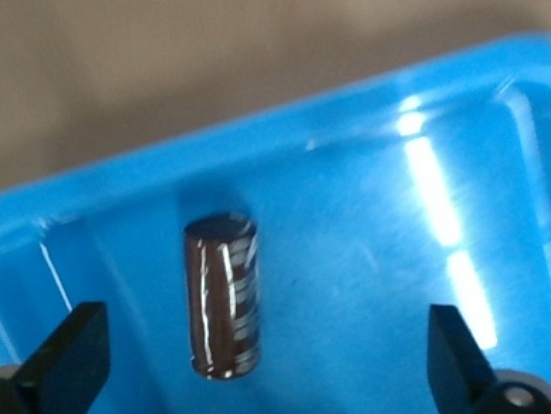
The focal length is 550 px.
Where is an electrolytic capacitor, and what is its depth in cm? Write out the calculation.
Position in the image: (222, 295)
Opposite edges: (219, 213), (224, 379)
Apparent size = √((224 − 219)² + (379 − 213)²) = 166 px
Physical size ≈ 6.8 cm
Depth = focal length × physical size / apparent size = 550 × 6.8 / 166 = 22.5 cm
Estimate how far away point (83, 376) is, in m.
0.134
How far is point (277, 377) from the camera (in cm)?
25.1
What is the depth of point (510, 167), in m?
0.227
